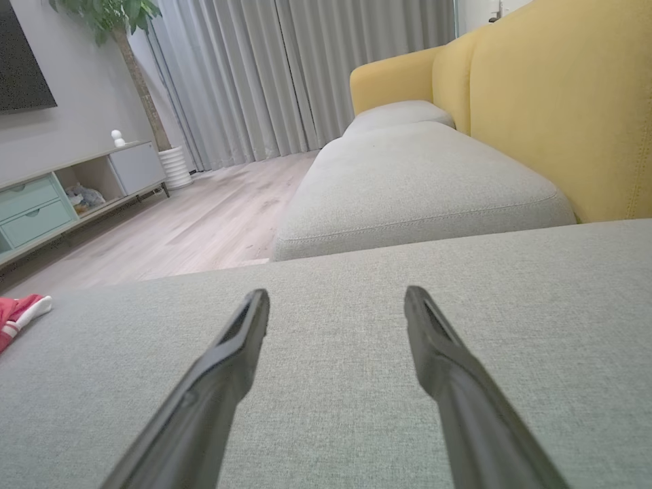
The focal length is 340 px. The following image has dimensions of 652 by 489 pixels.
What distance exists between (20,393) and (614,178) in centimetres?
80.3

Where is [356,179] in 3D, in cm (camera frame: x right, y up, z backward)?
(7.1, 14.8, -78.5)

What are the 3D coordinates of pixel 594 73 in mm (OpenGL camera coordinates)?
(424, 270, -526)

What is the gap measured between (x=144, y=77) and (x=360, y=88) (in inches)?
81.83

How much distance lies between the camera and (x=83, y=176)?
8.414 feet

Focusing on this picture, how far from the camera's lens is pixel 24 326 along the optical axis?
44.7cm

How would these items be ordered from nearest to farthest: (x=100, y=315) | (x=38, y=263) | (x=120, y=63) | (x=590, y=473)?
(x=590, y=473), (x=100, y=315), (x=38, y=263), (x=120, y=63)

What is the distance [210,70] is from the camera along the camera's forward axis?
359.7cm

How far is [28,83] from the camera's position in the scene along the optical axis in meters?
2.24

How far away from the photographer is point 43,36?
2.47 meters

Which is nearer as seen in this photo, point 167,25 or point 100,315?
point 100,315

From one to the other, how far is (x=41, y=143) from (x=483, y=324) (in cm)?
307.7

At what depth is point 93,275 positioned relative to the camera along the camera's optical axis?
5.503 feet

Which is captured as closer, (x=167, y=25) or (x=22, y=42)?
(x=22, y=42)

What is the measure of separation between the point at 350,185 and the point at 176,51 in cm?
372.1

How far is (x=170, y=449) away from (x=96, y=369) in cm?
31.5

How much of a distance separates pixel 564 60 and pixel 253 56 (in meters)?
3.44

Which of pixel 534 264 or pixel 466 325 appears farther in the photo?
pixel 534 264

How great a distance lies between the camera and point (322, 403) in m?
0.22

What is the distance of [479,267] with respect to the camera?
33.9cm

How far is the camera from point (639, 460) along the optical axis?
0.15 meters

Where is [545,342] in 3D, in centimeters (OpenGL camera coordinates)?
(15.4, -6.9, -22.4)

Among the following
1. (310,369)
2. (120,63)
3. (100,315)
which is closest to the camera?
(310,369)
